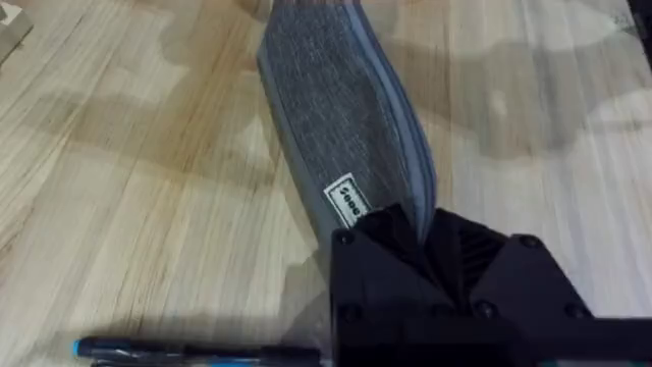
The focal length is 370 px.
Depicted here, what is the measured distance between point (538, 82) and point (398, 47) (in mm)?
145

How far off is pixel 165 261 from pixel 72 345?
0.200ft

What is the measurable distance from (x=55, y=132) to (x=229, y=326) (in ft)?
0.562

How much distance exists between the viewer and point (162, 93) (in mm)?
272

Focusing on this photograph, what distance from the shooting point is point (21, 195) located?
22.4 centimetres

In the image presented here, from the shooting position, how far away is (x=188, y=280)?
22.3 cm

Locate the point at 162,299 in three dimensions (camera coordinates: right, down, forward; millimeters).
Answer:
(-93, 65, 216)

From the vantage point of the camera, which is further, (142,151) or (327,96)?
(142,151)

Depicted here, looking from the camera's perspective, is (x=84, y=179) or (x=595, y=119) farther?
(x=595, y=119)

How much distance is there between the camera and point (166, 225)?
0.767ft

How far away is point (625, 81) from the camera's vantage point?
39.5 cm

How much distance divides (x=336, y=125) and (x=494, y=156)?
16.8cm

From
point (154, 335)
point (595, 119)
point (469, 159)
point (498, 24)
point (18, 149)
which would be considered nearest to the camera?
point (154, 335)

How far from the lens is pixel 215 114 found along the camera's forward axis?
27.4 centimetres

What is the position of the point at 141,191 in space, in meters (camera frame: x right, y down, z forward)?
(-0.117, 0.003, 0.239)

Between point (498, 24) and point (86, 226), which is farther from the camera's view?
point (498, 24)

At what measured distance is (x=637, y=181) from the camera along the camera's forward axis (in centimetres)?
33.6

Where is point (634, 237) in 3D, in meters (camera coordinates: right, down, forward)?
(0.258, 0.041, 0.308)

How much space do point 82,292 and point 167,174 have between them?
8.4cm

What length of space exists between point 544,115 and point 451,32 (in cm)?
12.0

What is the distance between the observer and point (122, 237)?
0.740 feet

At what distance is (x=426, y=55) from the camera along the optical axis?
1.141ft

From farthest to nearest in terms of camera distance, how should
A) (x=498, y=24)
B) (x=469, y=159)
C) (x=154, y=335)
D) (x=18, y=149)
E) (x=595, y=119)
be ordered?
(x=498, y=24), (x=595, y=119), (x=469, y=159), (x=18, y=149), (x=154, y=335)
